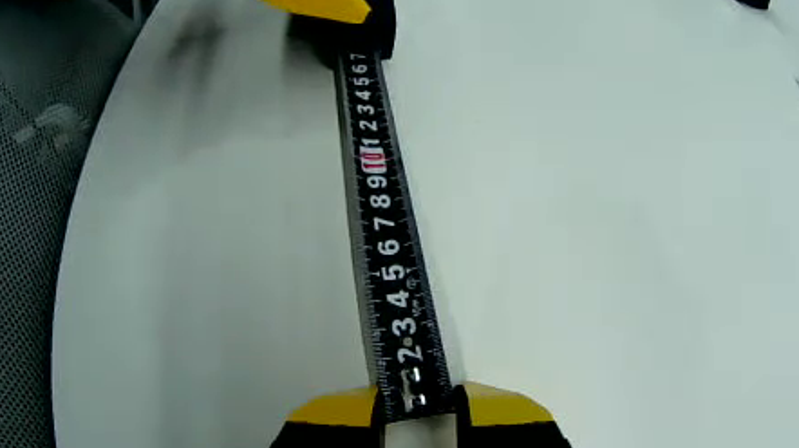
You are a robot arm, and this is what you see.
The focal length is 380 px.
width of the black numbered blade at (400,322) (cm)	2.4
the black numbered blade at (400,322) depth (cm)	12.3
